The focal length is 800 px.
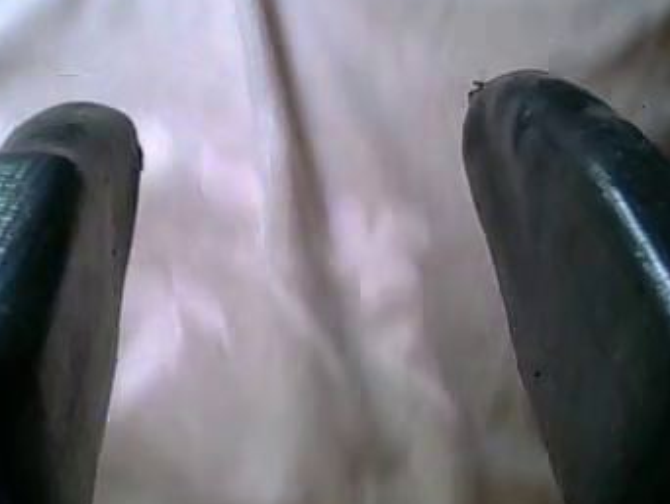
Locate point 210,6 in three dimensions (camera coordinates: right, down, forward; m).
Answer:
(-0.048, -0.095, 0.297)

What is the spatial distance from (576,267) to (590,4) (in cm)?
23.3

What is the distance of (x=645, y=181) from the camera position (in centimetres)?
6.7

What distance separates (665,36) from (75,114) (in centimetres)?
24.2

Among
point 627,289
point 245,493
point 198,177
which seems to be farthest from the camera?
point 198,177

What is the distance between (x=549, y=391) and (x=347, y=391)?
0.14m

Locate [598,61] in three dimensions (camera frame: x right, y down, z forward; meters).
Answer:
(0.089, -0.064, 0.265)

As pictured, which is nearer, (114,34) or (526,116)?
(526,116)

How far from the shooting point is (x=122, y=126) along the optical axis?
9.3 centimetres

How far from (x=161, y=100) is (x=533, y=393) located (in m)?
0.22

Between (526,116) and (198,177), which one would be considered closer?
(526,116)

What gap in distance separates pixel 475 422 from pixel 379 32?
0.14m

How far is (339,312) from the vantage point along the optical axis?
0.22 meters

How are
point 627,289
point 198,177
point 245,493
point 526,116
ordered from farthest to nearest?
1. point 198,177
2. point 245,493
3. point 526,116
4. point 627,289

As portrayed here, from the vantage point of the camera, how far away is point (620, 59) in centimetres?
26.5

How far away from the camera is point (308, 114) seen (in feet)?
0.86

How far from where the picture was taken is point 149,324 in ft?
0.76

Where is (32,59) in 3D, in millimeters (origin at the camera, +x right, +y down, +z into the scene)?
(-117, -74, 294)

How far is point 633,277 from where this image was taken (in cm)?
6.2

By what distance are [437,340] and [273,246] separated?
0.187 ft

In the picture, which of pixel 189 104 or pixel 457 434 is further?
pixel 189 104

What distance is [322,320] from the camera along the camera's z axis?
0.22 metres

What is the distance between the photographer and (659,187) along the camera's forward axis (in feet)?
0.22
